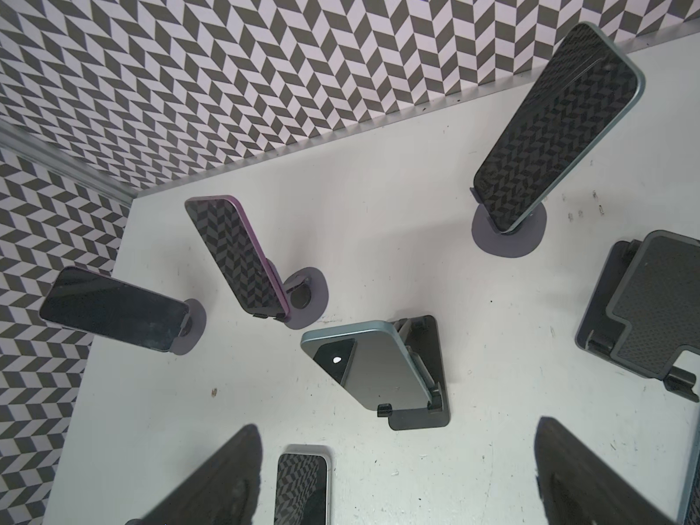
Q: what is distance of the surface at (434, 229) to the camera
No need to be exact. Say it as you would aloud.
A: three hundred seventy-eight millimetres
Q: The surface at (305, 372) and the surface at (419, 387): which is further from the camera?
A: the surface at (305, 372)
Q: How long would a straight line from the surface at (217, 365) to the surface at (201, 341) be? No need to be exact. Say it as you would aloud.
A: fifty-five millimetres
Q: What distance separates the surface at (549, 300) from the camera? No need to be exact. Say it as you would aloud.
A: two hundred ninety-two millimetres
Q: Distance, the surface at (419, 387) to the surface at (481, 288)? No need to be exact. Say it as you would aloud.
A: one hundred forty-three millimetres
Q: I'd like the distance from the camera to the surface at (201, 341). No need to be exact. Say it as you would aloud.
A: four hundred ninety-one millimetres
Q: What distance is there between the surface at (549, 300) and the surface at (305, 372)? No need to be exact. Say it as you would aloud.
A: three hundred nine millimetres
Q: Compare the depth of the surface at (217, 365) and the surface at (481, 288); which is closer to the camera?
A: the surface at (481, 288)
